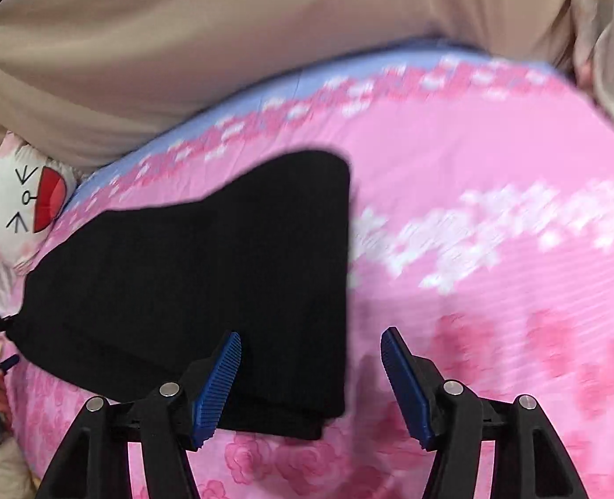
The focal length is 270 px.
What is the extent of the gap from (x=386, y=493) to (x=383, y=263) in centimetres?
13.1

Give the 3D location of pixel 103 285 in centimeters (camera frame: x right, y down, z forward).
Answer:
(-21.1, 3.3, 22.6)

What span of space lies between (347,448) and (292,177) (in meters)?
0.183

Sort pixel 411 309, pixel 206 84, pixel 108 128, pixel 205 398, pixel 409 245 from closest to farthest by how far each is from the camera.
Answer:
pixel 205 398, pixel 411 309, pixel 409 245, pixel 206 84, pixel 108 128

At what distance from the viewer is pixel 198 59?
321 millimetres

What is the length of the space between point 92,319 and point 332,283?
241 millimetres

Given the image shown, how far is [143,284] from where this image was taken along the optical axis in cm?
20.7

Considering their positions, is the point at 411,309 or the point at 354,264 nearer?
the point at 411,309

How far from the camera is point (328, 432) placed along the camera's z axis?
115mm

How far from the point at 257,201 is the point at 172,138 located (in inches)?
14.98

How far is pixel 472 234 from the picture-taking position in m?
0.154

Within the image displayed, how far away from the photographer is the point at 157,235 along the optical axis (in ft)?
0.772

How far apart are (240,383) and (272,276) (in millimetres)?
67

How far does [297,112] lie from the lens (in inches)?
12.70

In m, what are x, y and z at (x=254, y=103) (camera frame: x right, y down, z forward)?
(-0.085, -0.237, 0.395)

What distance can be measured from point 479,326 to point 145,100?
57.1cm

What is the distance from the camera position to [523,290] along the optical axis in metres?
0.121

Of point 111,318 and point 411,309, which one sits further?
point 111,318

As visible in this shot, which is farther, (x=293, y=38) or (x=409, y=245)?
(x=293, y=38)

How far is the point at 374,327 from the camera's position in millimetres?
142

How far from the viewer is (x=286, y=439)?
0.393ft

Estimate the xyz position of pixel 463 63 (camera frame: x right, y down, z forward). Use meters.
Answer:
(0.229, -0.282, 0.289)

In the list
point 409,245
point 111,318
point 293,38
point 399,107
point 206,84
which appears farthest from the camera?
point 206,84
